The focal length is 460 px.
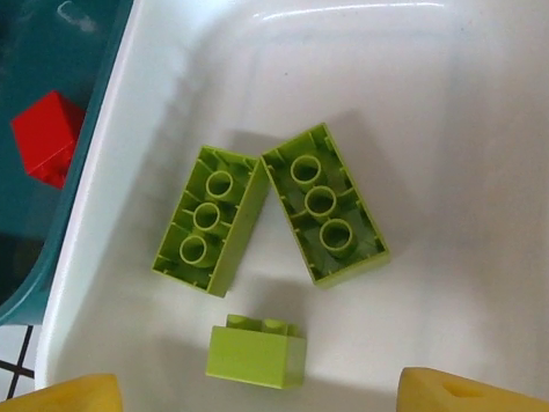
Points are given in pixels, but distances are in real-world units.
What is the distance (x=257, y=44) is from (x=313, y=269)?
0.132 metres

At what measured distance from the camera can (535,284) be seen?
128mm

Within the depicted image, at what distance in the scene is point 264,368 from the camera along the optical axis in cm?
16.7

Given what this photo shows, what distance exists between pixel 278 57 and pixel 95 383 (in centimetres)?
20.2

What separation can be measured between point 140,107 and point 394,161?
11.6 centimetres

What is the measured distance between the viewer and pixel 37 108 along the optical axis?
0.791ft

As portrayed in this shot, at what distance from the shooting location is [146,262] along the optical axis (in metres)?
0.210

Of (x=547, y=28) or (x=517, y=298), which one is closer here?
(x=547, y=28)

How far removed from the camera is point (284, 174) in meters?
0.203

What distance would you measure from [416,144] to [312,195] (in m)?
0.056

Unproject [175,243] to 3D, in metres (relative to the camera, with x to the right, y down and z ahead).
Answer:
(-0.046, 0.017, 0.208)

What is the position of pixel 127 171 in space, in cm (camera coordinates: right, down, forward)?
(-6.3, -1.5, 19.5)

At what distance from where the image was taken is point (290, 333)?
18.4 centimetres

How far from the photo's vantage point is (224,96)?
0.245 metres

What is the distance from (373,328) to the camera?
191 millimetres

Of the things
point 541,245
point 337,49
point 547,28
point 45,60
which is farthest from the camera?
point 45,60

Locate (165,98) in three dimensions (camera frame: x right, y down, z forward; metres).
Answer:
(-0.052, -0.051, 0.217)

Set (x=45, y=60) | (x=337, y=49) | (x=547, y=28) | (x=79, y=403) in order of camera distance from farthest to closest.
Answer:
1. (x=45, y=60)
2. (x=337, y=49)
3. (x=547, y=28)
4. (x=79, y=403)

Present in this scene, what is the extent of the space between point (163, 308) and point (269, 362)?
0.230ft

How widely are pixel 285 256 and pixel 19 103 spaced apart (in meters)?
0.212

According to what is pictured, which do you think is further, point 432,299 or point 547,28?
point 432,299

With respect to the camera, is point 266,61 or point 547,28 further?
point 266,61

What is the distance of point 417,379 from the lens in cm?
8.3
